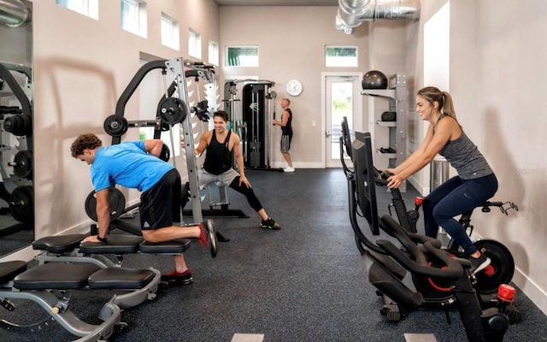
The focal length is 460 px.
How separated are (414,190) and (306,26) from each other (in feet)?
15.9

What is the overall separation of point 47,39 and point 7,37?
504 millimetres

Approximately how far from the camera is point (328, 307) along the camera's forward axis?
2.87m

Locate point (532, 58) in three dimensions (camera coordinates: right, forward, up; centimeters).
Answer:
(161, 283, 70)

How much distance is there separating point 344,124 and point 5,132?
110 inches

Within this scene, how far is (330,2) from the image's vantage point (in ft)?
32.7

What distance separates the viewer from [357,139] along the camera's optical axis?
200cm

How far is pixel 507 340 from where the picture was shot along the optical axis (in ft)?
7.77

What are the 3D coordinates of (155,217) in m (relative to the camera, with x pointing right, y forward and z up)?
(-0.80, 3.08, -0.32)

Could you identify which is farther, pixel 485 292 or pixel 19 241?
pixel 19 241

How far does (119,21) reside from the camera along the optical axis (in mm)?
5375

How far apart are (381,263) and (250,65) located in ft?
29.4

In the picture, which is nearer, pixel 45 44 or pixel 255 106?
pixel 45 44

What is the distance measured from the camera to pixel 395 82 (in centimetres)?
753

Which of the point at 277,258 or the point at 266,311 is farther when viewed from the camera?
the point at 277,258

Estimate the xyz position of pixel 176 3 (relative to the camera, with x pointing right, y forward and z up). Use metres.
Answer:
(-1.57, 7.38, 2.71)

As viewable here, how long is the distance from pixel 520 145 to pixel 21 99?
12.5ft

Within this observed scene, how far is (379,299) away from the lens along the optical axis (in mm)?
2969

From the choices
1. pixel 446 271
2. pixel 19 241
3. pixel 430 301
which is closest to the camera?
pixel 446 271

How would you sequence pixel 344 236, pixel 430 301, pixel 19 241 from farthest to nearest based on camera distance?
pixel 344 236 > pixel 19 241 > pixel 430 301

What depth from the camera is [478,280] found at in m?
2.84

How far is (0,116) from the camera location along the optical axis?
3592mm

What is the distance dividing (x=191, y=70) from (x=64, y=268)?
2.62 meters
